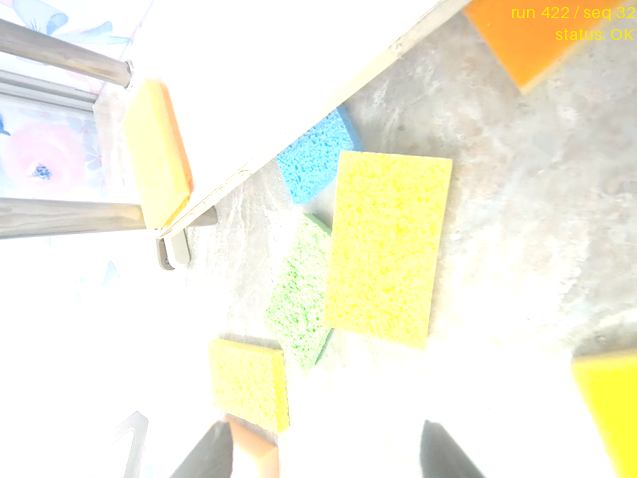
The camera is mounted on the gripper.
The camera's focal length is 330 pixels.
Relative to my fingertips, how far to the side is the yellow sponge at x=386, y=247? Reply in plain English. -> The side-to-side move that centers the gripper on the yellow sponge at x=386, y=247 is 4.4 centimeters to the right.
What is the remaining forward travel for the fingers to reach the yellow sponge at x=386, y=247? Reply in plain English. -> The axial distance from the jaws to the yellow sponge at x=386, y=247 is 14.3 centimeters.
